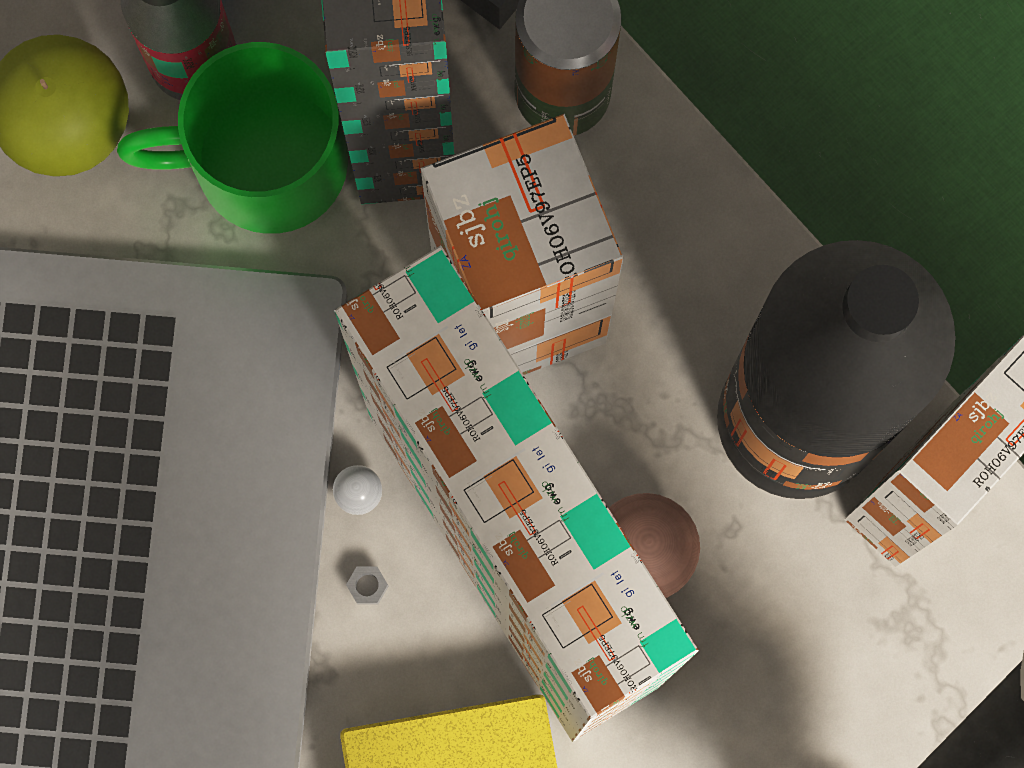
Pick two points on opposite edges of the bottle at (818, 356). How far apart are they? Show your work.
True size ≈ 8.6 cm
Edge pixels: (765, 303), (896, 435)
Apparent size = √((896 - 765)² + (435 - 303)²) = 186 px
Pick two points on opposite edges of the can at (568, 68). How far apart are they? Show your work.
True size ≈ 5.2 cm
Edge pixels: (515, 68), (614, 68)
Apparent size = 614 - 515 = 99 px
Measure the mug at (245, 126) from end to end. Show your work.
True size ≈ 10.2 cm
Edge pixels: (184, 91), (343, 182)
Apparent size = √((343 - 184)² + (182 - 91)²) = 183 px
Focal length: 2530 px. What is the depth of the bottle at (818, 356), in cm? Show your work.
Depth = focal length × true size / apparent size = 2530 × 8.6 / 186 = 117.0 cm
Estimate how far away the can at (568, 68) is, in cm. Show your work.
Depth = focal length × true size / apparent size = 2530 × 5.2 / 99 = 132.9 cm
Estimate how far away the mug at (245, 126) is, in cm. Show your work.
Depth = focal length × true size / apparent size = 2530 × 10.2 / 183 = 141.0 cm
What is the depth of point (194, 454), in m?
1.348
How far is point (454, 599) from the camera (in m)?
1.347
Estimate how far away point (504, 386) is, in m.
1.074
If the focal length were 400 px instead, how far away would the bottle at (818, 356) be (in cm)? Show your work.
Depth = focal length × true size / apparent size = 400 × 8.6 / 186 = 18.5 cm
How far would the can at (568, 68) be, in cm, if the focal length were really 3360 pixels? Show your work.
Depth = focal length × true size / apparent size = 3360 × 5.2 / 99 = 176.5 cm
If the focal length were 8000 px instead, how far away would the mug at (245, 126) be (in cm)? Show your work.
Depth = focal length × true size / apparent size = 8000 × 10.2 / 183 = 445.9 cm
